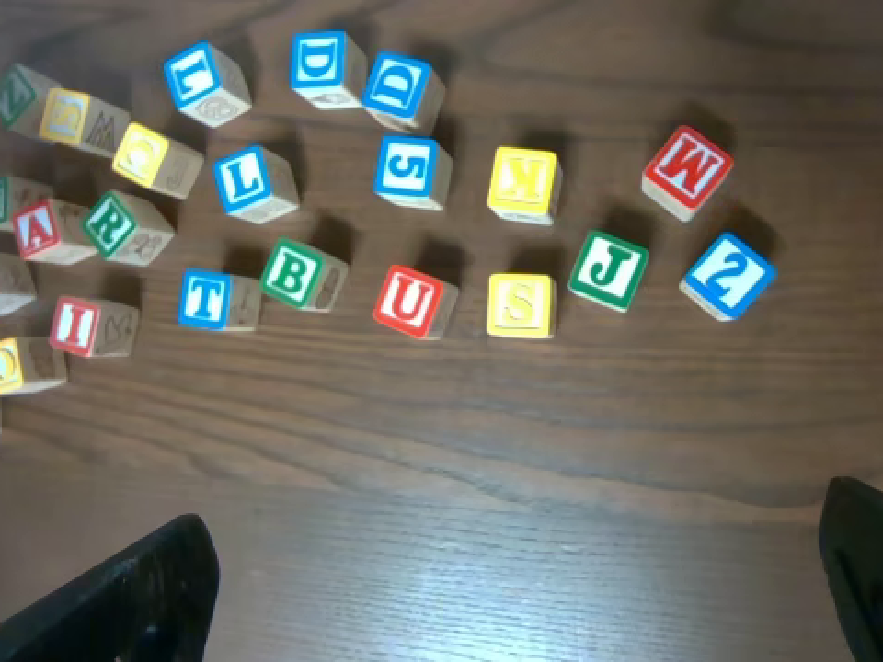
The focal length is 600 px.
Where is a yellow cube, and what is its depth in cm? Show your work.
Position in the image: (144, 146)
Edges: (128, 178), (152, 131)
Size in the image = √((152 − 128)² + (178 − 131)²) = 53 px
Physical size ≈ 3.0 cm
Distance = focal length × physical size / size in the image = 600 × 3.0 / 53 = 34.0 cm
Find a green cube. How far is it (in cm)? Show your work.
Position in the image: (609, 263)
Edges: (596, 302), (621, 239)
Size in the image = √((621 − 596)² + (302 − 239)²) = 68 px
Physical size ≈ 3.2 cm
Distance = focal length × physical size / size in the image = 600 × 3.2 / 68 = 28.2 cm
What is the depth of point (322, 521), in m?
0.34
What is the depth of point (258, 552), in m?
0.35
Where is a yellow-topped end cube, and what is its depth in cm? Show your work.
Position in the image: (521, 319)
Edges: (488, 306), (552, 306)
Size in the image = 552 − 488 = 64 px
Physical size ≈ 3.1 cm
Distance = focal length × physical size / size in the image = 600 × 3.1 / 64 = 29.1 cm
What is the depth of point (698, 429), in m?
0.30
